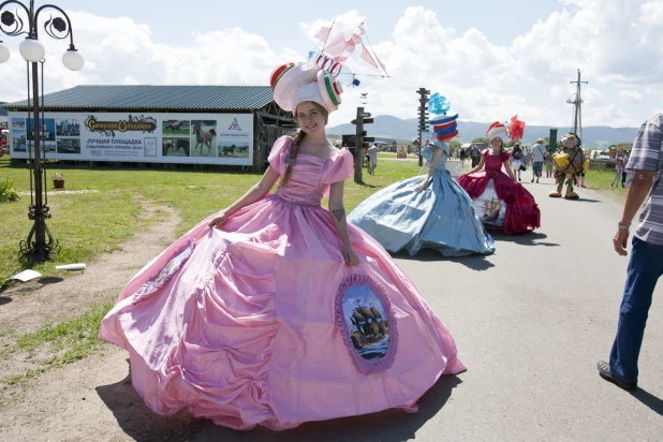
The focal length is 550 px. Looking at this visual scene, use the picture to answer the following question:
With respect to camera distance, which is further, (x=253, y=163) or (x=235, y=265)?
(x=253, y=163)

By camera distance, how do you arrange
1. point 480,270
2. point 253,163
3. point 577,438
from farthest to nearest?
point 253,163 → point 480,270 → point 577,438

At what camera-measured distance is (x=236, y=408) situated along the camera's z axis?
306 cm

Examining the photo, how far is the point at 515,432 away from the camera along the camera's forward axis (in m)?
3.35

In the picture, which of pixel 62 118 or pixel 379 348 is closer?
pixel 379 348

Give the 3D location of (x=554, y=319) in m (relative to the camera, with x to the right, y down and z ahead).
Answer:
(2.26, 1.00, 5.53)

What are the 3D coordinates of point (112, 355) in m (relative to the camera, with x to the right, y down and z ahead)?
(-1.78, 1.09, 4.43)

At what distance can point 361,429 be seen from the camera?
3.33 meters

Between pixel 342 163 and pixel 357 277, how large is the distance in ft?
2.67

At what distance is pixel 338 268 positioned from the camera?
11.6 ft

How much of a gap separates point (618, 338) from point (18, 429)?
13.3ft

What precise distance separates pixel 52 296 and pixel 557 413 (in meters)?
5.17

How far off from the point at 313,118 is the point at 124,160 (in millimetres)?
30617

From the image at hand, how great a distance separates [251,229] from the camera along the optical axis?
3.83 m

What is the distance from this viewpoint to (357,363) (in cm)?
331

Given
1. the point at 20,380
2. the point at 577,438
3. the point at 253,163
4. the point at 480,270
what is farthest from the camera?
the point at 253,163

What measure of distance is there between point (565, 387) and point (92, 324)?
4.07m

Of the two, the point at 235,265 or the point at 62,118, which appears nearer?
the point at 235,265

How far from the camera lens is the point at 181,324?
321 cm

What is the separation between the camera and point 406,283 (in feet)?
13.1

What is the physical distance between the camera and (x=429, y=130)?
923 cm

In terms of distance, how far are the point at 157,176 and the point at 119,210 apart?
12.7m

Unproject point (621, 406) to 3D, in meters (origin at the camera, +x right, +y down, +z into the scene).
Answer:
(1.98, 1.26, 3.73)
